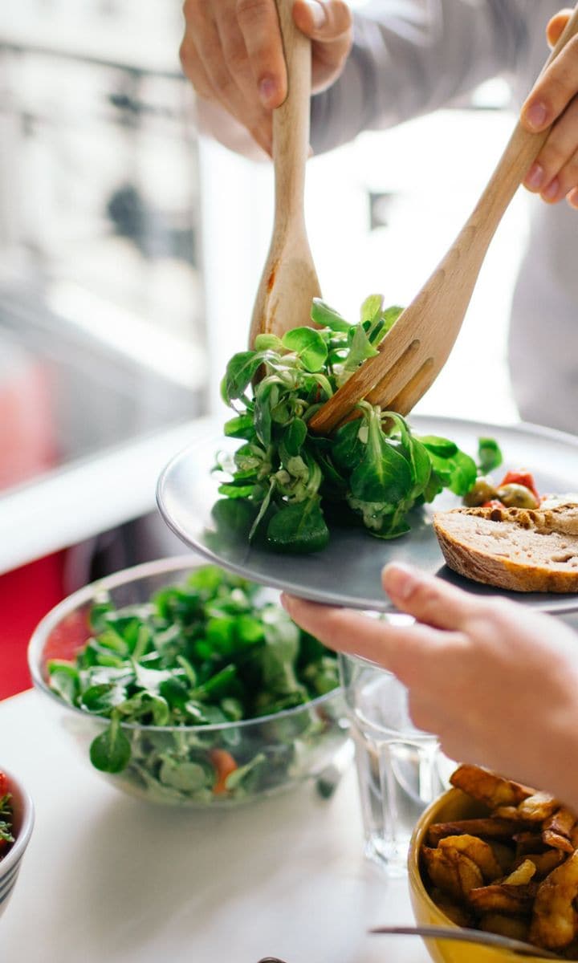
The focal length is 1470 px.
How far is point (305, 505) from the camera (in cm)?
77.0
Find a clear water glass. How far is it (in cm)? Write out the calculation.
Pixel: (390, 761)
Opposite edges: (371, 664), (405, 871)
Size in pixels = √((405 − 371)² + (871 − 664)²) = 210 px
Physical size ≈ 12.7 cm
Distance = focal length × physical size / size in pixels = 1470 × 12.7 / 210 = 88.9 cm
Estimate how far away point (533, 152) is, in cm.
81.5
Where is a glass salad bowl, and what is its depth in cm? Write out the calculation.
Pixel: (189, 692)
Opposite edges: (37, 631), (343, 741)
Size in pixels = √((343 − 37)² + (741 − 631)²) = 325 px
Physical size ≈ 21.1 cm
Distance = focal length × physical size / size in pixels = 1470 × 21.1 / 325 = 95.4 cm
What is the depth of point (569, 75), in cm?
80.4
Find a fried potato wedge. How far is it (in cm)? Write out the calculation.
Pixel: (474, 829)
Opposite edges: (428, 832), (519, 826)
Size in pixels = √((519 − 428)² + (832 − 826)²) = 91 px
Physical size ≈ 4.9 cm
Distance = focal length × physical size / size in pixels = 1470 × 4.9 / 91 = 79.2 cm
